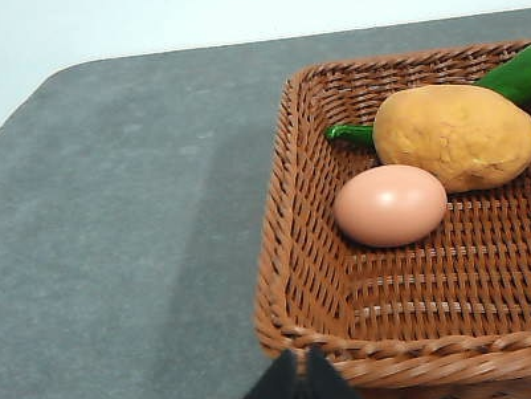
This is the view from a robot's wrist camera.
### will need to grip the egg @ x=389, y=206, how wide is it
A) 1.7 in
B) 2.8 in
A)

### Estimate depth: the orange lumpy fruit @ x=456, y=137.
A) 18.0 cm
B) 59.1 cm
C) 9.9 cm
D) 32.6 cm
D)

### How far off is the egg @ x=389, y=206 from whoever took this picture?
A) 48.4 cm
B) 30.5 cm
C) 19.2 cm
B)

